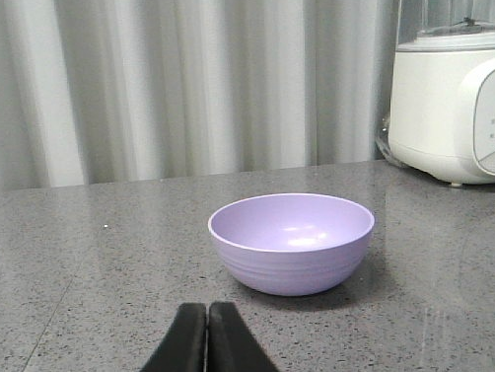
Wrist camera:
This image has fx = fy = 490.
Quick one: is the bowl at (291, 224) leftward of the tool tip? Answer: No.
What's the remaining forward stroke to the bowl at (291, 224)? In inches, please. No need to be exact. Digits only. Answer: 13
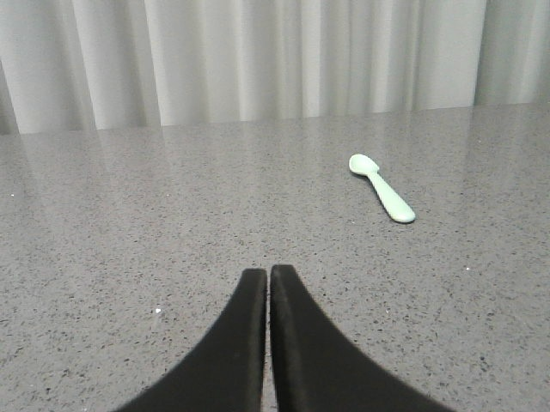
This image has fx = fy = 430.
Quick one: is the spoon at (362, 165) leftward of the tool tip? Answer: No.
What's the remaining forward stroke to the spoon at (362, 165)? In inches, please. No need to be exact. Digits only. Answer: 15
